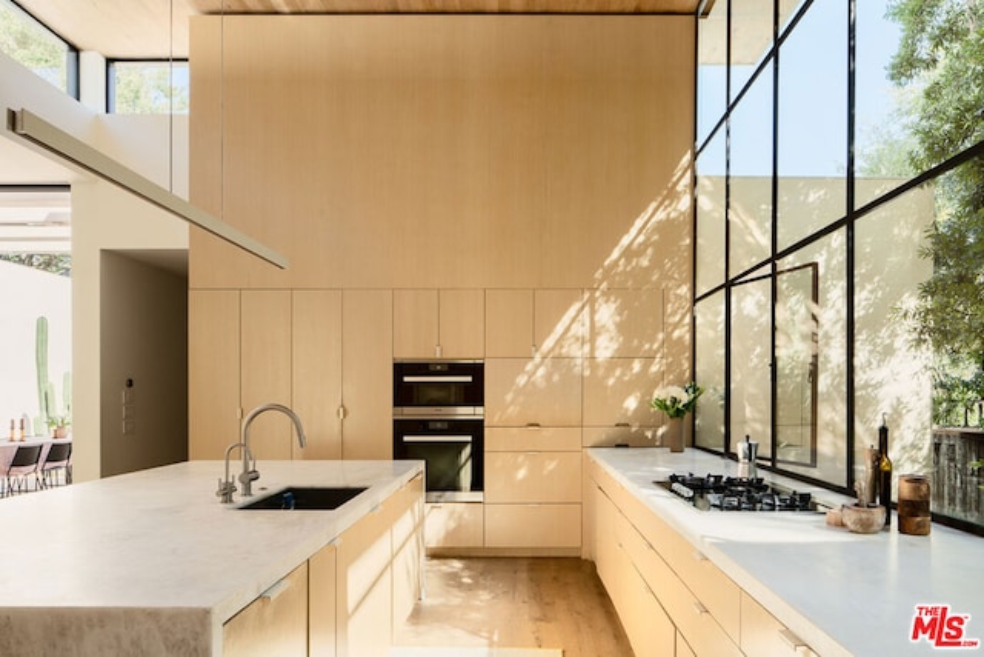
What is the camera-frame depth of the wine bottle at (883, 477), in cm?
228.1
